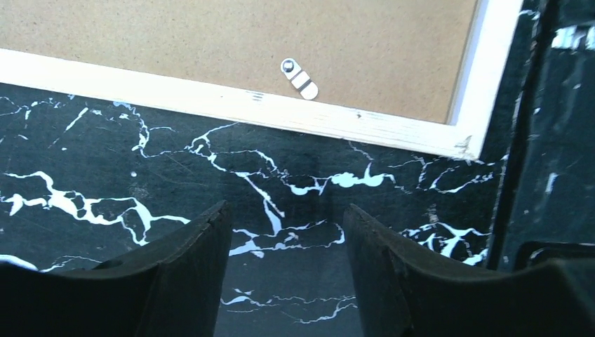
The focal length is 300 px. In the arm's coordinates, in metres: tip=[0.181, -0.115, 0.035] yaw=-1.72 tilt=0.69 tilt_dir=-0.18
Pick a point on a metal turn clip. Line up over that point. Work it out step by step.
Metal turn clip: pixel (300, 77)
Going straight down, the gripper lands at: (286, 195)
Offset right in the image ≈ 0.006 m
Offset up in the image ≈ 0.063 m
Image right, in the arm's axes = (cos(yaw), sin(yaw)) = (cos(-1.72), sin(-1.72)) = (-0.149, -0.989)
Image up, in the arm's axes = (-sin(yaw), cos(yaw)) = (0.989, -0.149)
Move = offset right × image right + offset up × image up = 0.006 × (-0.149, -0.989) + 0.063 × (0.989, -0.149) = (0.061, -0.015) m
New position = tip + move = (0.181, -0.115) + (0.061, -0.015) = (0.242, -0.130) m
Distance to move = √(0.061² + (-0.015)²) = 0.063 m
Lined up before moving (within 0.02 m)? 0.063 ≥ 0.02, so no
